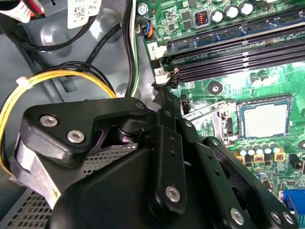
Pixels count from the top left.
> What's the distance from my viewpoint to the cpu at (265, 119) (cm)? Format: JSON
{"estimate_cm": 16.3}
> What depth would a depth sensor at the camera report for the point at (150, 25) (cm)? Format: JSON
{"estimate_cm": 13.0}
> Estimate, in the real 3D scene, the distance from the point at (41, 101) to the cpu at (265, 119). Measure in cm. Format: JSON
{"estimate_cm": 20.7}
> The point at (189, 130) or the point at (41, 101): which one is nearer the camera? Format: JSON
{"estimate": "point at (189, 130)"}
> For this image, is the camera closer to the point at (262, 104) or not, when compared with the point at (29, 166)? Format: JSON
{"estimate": false}
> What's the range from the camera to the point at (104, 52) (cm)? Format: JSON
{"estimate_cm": 17.1}
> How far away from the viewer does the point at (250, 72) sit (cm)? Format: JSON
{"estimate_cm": 15.0}
